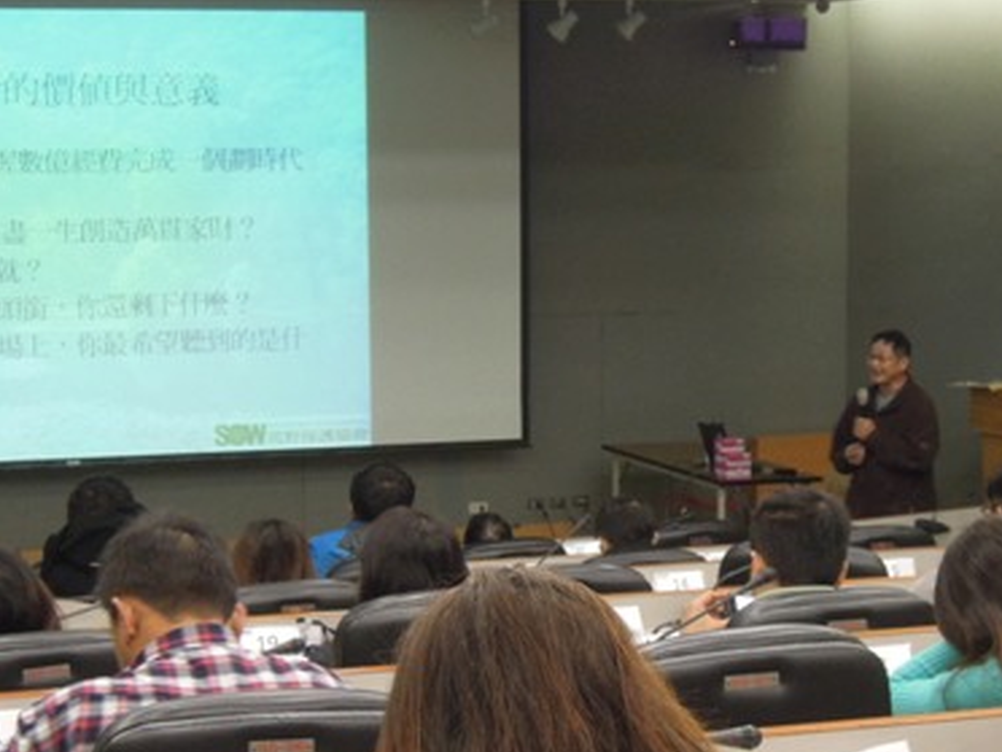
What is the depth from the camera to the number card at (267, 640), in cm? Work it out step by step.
Edge pixels: (241, 639), (302, 638)
Real span across the view ≈ 14.2 cm
Span in pixels = sqrt((302 - 241)^2 + (639 - 638)^2) = 61 px
Focal length ≈ 2530 px
Distance = focal length * real span / span in pixels = 2530 * 14.2 / 61 = 589.0 cm
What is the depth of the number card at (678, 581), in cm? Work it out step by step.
Edge pixels: (649, 580), (706, 579)
Real span across the view ≈ 16.8 cm
Span in pixels = sqrt((706 - 649)^2 + (580 - 579)^2) = 57 px
Distance = focal length * real span / span in pixels = 2530 * 16.8 / 57 = 745.7 cm
